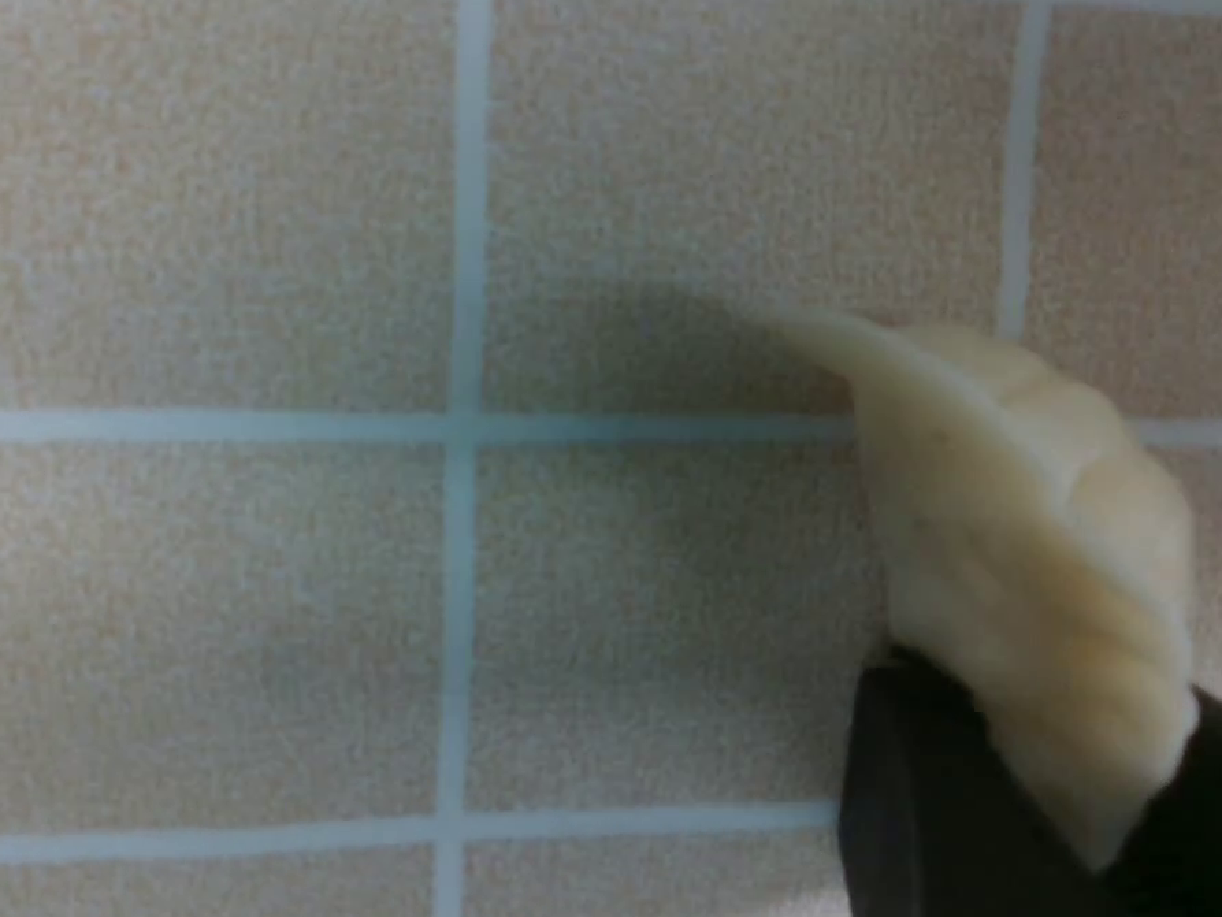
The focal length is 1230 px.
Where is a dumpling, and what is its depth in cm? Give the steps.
Location: (1033, 518)
Endpoints: (823, 310), (1186, 738)
Apparent size = sqrt((1186 - 823)**2 + (738 - 310)**2) = 561 px
Actual size ~ 4.6 cm
Depth = focal length * actual size / apparent size = 1230 * 4.6 / 561 = 10.1 cm
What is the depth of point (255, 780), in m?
0.116
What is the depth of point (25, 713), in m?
0.111
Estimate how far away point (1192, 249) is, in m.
0.117
